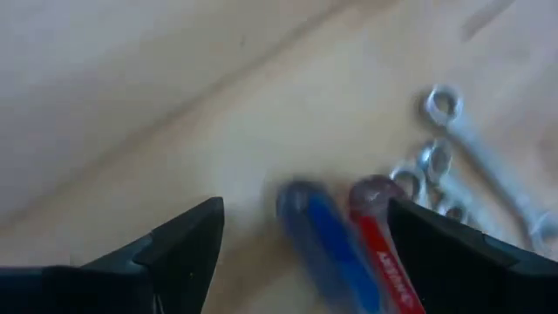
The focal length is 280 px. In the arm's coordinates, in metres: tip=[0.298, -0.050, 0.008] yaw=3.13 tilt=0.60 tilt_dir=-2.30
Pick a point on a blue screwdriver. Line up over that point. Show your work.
Blue screwdriver: at (324, 247)
Spot straight below the gripper: (301, 208)
Gap right in the picture ≈ 0.007 m
Gap up in the picture ≈ -0.015 m
Picture right, in the arm's axes = (cos(yaw), sin(yaw)) = (cos(3.13), sin(3.13)) = (-1.000, 0.012)
Picture up, in the arm's axes = (-sin(yaw), cos(yaw)) = (-0.012, -1.000)
Move = gap right × picture right + gap up × picture up = 0.007 × (-1.000, 0.012) + (-0.015) × (-0.012, -1.000) = (-0.007, 0.015) m
Target = tip + move = (0.298, -0.050) + (-0.007, 0.015) = (0.291, -0.035) m
Length of the move = √((-0.007)² + 0.015²) = 0.017 m
Lined up already (within 0.02 m)? 0.017 < 0.02, so yes
